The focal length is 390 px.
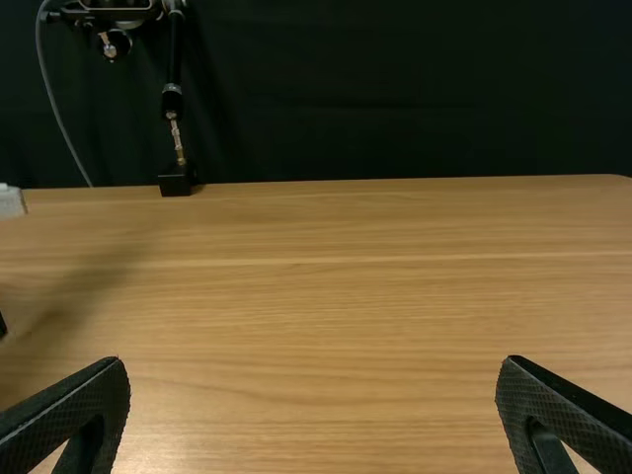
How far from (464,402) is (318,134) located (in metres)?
0.533

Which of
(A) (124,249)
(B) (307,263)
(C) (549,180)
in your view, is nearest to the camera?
(B) (307,263)

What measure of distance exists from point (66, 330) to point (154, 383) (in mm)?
117

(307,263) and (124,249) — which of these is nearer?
(307,263)

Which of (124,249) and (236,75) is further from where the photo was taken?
(236,75)

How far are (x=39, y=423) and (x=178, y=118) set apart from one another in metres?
0.583

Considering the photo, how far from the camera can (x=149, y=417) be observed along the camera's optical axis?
0.261m

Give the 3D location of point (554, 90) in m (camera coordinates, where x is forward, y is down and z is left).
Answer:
(0.630, -0.247, -0.407)

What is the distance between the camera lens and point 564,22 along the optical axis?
0.585m

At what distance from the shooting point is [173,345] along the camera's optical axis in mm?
320

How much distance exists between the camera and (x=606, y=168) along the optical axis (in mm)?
683

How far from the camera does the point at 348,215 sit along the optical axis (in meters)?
0.510

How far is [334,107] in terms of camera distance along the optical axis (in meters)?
0.668

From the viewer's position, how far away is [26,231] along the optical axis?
50.7 centimetres

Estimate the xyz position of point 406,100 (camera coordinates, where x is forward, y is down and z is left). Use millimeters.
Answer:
(654, -238, -165)

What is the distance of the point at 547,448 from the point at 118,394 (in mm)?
97

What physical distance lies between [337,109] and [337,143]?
0.200 feet

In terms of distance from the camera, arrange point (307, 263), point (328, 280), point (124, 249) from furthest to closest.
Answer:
point (124, 249), point (307, 263), point (328, 280)

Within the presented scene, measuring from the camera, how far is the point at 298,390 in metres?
0.276

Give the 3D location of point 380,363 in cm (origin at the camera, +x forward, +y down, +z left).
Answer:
(29.4, 9.6, -5.5)

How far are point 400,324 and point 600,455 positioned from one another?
0.274 meters

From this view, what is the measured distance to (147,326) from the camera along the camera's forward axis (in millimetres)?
340

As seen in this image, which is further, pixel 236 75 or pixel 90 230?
pixel 236 75
